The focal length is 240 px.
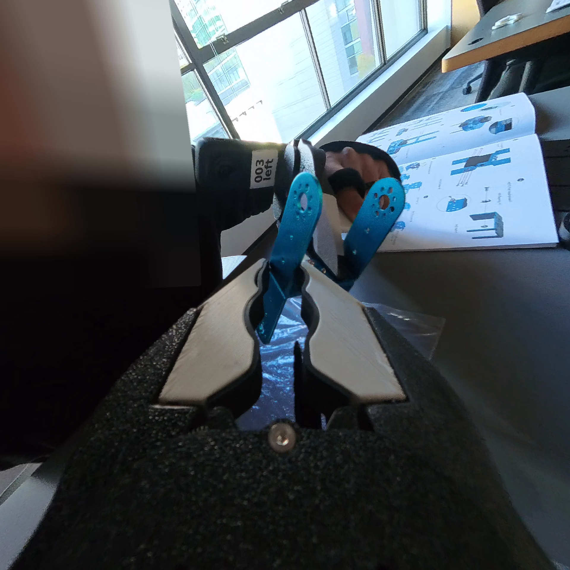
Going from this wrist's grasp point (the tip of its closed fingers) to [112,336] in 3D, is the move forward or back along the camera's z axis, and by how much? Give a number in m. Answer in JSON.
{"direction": "forward", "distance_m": 0.164}

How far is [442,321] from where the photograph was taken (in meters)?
0.203

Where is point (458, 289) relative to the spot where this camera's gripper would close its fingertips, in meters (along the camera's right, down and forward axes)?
(0.157, 0.020, 0.063)

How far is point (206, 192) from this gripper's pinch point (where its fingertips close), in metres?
0.134

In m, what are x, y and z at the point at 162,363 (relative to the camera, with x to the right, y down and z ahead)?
(-0.037, 0.024, 0.072)

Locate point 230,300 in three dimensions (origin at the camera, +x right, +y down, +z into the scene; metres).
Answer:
(-0.022, 0.006, 0.098)

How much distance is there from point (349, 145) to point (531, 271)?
0.194 m

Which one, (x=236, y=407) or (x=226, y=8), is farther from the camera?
(x=226, y=8)

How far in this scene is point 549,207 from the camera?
229mm

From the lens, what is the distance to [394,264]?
26.6 centimetres

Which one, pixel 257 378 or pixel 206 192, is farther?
pixel 206 192

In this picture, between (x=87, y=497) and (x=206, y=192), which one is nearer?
(x=87, y=497)

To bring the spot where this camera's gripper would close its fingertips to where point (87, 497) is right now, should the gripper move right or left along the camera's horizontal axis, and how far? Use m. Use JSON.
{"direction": "left", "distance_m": 0.037}

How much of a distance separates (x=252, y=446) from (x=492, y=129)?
0.483 meters

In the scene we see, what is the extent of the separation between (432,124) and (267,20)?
228.6 cm

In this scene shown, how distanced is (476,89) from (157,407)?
11.084ft

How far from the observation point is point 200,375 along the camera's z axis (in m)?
0.069

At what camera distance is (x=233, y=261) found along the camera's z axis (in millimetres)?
637

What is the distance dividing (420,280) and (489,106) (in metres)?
0.397

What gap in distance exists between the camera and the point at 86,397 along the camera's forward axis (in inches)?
12.57

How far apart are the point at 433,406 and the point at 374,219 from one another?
10.9 centimetres

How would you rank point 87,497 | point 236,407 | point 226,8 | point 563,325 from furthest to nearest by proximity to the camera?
point 226,8 > point 563,325 > point 236,407 > point 87,497

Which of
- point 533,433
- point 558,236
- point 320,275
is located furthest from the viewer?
point 558,236

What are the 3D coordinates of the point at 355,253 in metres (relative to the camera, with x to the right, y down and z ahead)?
(0.048, -0.021, 0.161)

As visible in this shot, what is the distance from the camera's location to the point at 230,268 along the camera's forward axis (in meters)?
0.615

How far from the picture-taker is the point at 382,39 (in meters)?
2.763

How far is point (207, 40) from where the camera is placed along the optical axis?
165.9 cm
